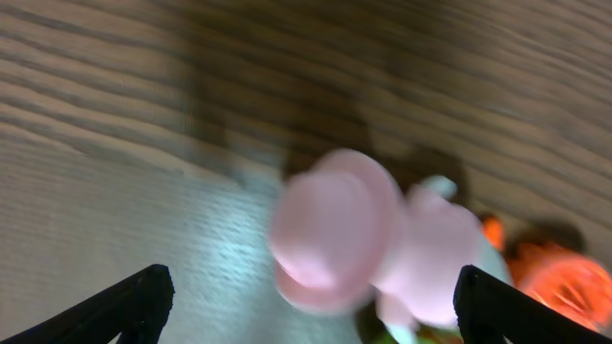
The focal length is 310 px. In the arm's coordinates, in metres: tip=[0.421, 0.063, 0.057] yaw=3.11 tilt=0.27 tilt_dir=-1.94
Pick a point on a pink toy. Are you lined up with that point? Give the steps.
Pink toy: at (354, 229)
Spot straight below the gripper: (300, 254)
Offset right in the image ≈ 0.019 m
Offset up in the image ≈ 0.012 m
Image right, in the arm's axes = (cos(yaw), sin(yaw)) = (cos(3.11), sin(3.11)) = (-1.000, 0.032)
Image up, in the arm's axes = (-sin(yaw), cos(yaw)) = (-0.032, -1.000)
Move = offset right · image right + offset up · image up = 0.019 · (-1.000, 0.032) + 0.012 · (-0.032, -1.000) = (-0.019, -0.011) m
Goal = tip + move = (0.421, 0.063) + (-0.019, -0.011) = (0.402, 0.052) m
Distance to move = √((-0.019)² + (-0.011)²) = 0.022 m
Lined up (within 0.02 m)? 0.022 ≥ 0.02, so no
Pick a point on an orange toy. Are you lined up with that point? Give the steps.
Orange toy: at (564, 286)
Spot straight below the gripper: (300, 254)
Offset right in the image ≈ 0.136 m
Offset up in the image ≈ -0.033 m
Image right, in the arm's axes = (cos(yaw), sin(yaw)) = (cos(3.11), sin(3.11)) = (-1.000, 0.032)
Image up, in the arm's axes = (-sin(yaw), cos(yaw)) = (-0.032, -1.000)
Move = offset right · image right + offset up · image up = 0.136 · (-1.000, 0.032) + (-0.033) · (-0.032, -1.000) = (-0.135, 0.037) m
Goal = tip + move = (0.421, 0.063) + (-0.135, 0.037) = (0.286, 0.100) m
Distance to move = √((-0.135)² + 0.037²) = 0.140 m
Lined up (within 0.02 m)? 0.140 ≥ 0.02, so no
